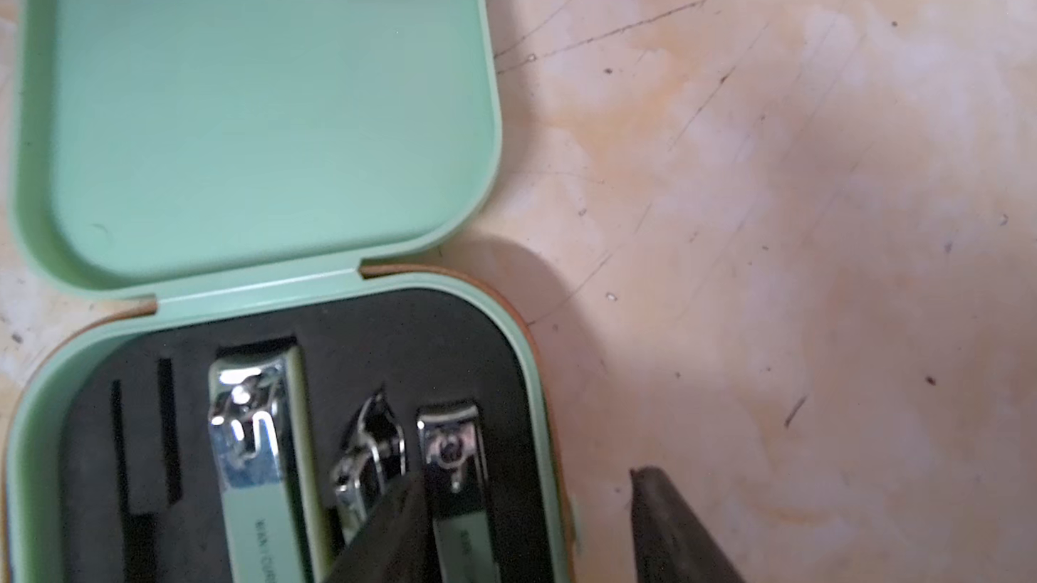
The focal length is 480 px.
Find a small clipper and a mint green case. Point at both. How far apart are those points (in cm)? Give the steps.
Small clipper: at (449, 425), depth ≈ 10.1 cm
Mint green case: at (259, 102), depth ≈ 11.2 cm
Gap across the image ≈ 8.1 cm
Depth gap = 11.2 - 10.1 = 1.1 cm
Distance = sqrt(gap across the image^2 + depth gap^2) = sqrt(8.1^2 + 1.1^2) = 8.2 cm
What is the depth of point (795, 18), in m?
0.124
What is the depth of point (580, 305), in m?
0.118
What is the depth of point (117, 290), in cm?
10.6
